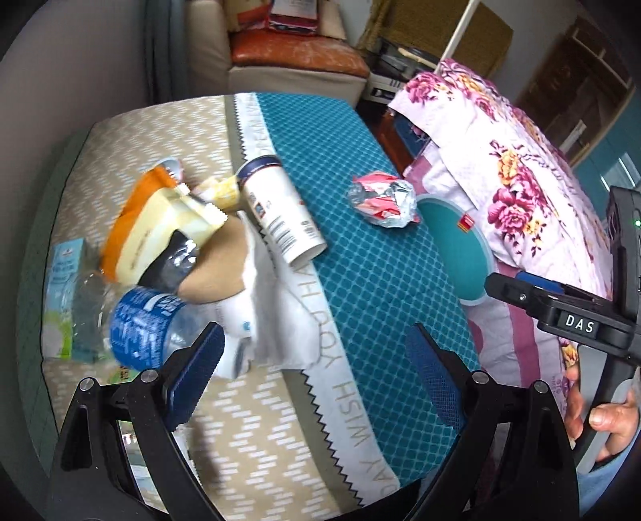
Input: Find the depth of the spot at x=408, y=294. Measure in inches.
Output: The spot at x=408, y=294 sits about 10.4 inches away.
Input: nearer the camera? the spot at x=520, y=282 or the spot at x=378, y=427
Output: The spot at x=520, y=282, it seems.
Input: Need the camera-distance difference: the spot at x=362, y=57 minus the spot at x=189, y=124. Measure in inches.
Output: 36.0 inches farther.
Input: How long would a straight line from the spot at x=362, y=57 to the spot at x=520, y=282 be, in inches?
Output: It comes to 70.4 inches.
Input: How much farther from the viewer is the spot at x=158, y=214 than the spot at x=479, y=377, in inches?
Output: Estimated 3.9 inches.
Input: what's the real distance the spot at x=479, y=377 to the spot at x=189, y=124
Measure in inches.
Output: Close to 17.4 inches.
